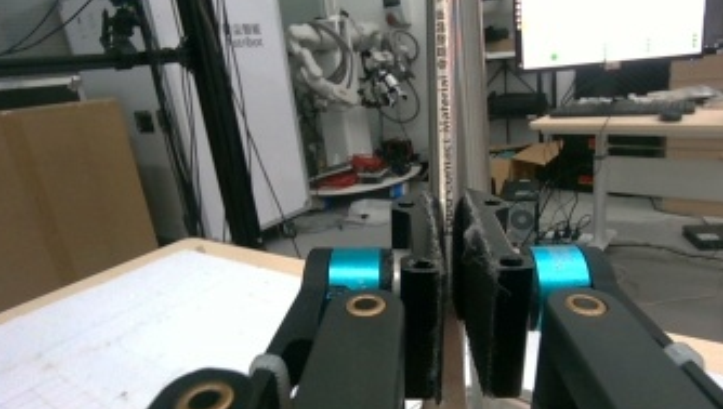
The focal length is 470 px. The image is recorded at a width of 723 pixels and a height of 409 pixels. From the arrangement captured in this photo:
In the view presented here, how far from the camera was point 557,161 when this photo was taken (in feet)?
8.57

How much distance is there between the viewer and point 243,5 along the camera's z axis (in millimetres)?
2584

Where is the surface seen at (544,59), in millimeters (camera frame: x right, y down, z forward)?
(710, -562, 1782)

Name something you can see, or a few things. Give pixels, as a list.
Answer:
- shank (447, 96)

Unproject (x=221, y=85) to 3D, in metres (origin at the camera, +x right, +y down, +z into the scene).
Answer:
(-0.435, -0.374, 1.518)

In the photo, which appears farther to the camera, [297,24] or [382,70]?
[382,70]

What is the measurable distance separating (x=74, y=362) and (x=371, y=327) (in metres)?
0.56

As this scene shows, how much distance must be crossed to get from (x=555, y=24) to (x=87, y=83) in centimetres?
216.9

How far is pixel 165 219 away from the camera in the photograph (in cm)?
238.3

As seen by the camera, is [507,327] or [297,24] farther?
[297,24]

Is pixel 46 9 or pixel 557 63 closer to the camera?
pixel 557 63

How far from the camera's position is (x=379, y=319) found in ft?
0.22

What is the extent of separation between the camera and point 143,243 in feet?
7.00

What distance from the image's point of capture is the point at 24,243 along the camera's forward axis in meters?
1.78

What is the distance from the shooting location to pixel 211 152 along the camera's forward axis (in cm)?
159.2

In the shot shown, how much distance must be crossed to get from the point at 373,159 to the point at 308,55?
79.8cm

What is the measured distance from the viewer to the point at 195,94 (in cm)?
161.9

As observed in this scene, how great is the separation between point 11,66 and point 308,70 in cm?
194.4
